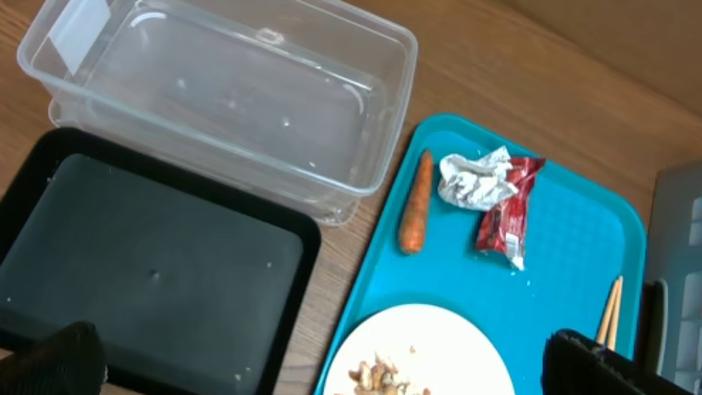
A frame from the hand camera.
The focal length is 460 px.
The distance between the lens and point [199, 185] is 443 mm.
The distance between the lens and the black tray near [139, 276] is 411 mm.
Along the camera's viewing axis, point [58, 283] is 392 mm out.
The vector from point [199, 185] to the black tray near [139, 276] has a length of 100 mm.
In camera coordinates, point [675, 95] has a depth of 665 mm.
